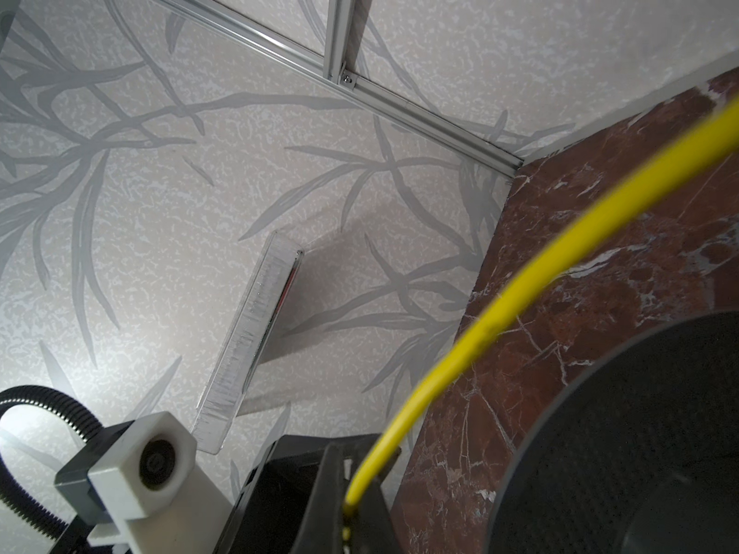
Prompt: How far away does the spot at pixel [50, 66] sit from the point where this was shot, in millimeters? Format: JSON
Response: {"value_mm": 507}

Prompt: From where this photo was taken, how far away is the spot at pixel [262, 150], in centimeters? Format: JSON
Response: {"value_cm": 58.5}

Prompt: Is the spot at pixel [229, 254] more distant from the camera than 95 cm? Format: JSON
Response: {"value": false}

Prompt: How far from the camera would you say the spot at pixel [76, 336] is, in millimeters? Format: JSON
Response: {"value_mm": 530}

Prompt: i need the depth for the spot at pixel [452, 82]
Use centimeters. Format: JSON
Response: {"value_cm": 52.6}

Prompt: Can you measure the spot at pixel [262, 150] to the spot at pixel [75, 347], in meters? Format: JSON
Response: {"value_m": 0.488}

